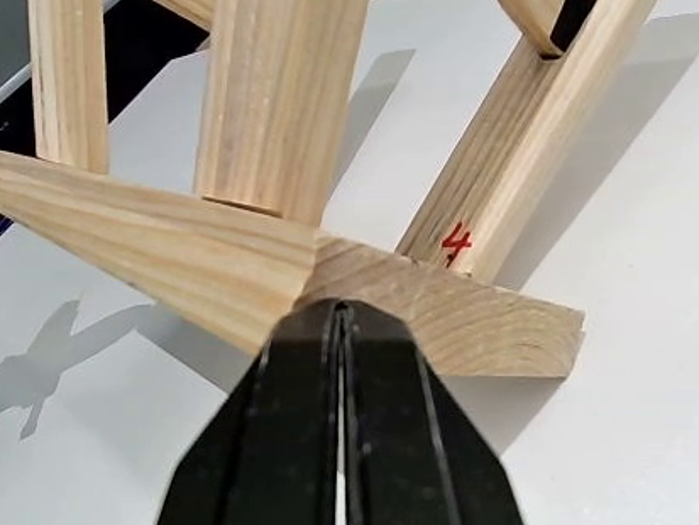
Q1. Tell me how far into the scene the spot at x=506, y=429 sits, measured from the camera. Write numbers in words.
A1. eighteen centimetres

Q2. Need the closer of the spot at x=500, y=121 and the spot at x=613, y=524 to the camera.
A2. the spot at x=613, y=524

Q3. How far off is the spot at x=603, y=329 from whoever took this picture? Write numbers in words.
A3. nineteen centimetres

